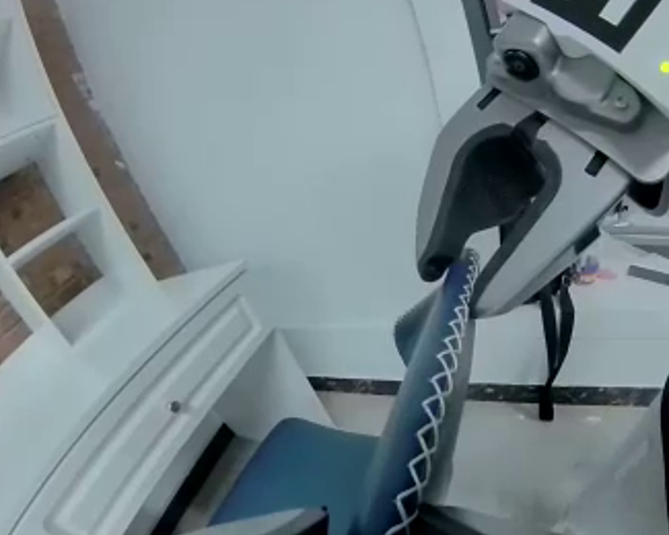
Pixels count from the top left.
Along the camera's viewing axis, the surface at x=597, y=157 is 10.8 cm out.
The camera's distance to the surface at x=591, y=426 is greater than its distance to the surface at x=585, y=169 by 57.5 cm.
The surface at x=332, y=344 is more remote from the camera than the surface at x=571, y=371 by 36.6 cm.
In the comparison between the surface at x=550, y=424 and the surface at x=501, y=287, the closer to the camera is the surface at x=501, y=287.
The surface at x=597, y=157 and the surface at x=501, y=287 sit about 7.2 cm from each other.
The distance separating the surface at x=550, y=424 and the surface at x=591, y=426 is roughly 13.7 cm.
